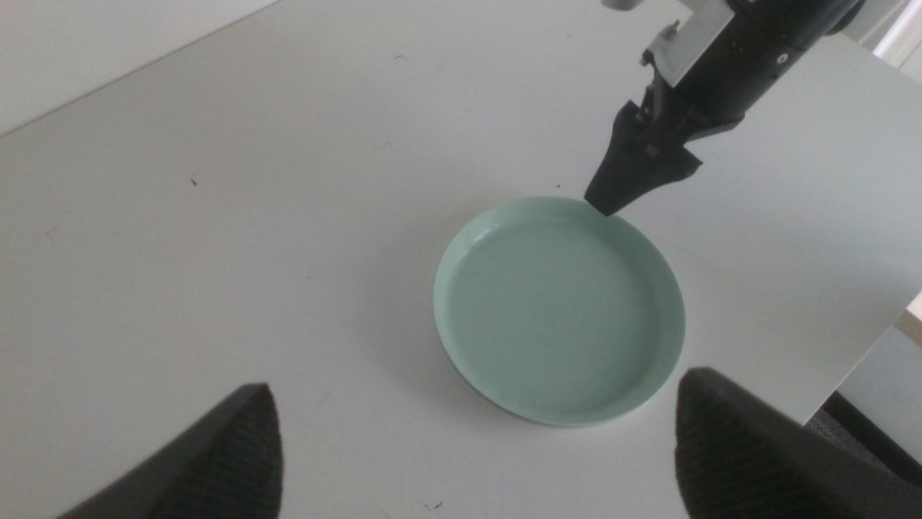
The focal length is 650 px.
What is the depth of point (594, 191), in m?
0.415
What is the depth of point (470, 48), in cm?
66.9
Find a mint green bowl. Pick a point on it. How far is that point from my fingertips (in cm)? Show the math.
Where the fingertips would meet: at (488, 419), depth ≈ 11.9 cm
Mint green bowl: at (558, 302), depth ≈ 51.1 cm
Ahead = object depth − fingertip depth = 51.1 − 11.9 = 39.2 cm
Right of the fingertips ≈ 6.7 cm
Down from the fingertips ≈ 0.2 cm
Distance = √(ahead² + right² + down²) = √(39.2² + 6.7² + 0.2²) = 39.8 cm
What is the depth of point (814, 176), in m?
0.596
